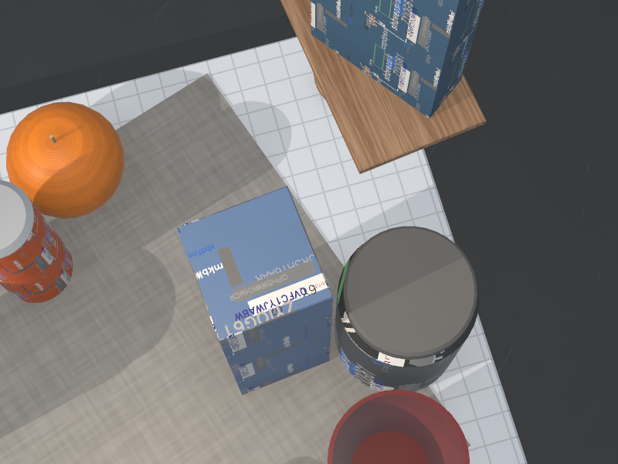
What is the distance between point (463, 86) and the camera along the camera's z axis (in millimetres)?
799

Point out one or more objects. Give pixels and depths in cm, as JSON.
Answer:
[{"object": "box", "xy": [262, 288], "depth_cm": 65.3}, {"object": "jar", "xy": [404, 308], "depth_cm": 71.8}]

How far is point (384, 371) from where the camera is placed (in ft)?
2.490

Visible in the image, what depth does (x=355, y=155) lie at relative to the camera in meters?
0.785

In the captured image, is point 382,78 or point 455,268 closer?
point 455,268

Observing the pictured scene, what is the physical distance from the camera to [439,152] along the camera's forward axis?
73.59 inches

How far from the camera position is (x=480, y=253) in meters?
1.823

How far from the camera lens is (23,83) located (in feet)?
6.254

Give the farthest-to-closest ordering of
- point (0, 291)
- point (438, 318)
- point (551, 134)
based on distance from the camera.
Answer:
point (551, 134)
point (0, 291)
point (438, 318)

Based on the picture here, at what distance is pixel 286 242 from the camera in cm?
66.0

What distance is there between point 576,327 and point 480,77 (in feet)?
1.410

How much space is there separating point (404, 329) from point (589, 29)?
1.334 m

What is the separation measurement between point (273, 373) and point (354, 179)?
171 millimetres

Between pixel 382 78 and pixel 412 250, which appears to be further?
pixel 382 78

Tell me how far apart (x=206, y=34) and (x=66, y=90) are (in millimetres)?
245

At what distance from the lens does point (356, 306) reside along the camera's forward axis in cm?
71.9

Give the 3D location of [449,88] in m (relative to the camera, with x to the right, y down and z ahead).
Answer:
(0.093, -0.095, 0.781)

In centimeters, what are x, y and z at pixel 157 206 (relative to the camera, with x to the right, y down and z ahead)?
(-11.4, -1.9, 88.6)
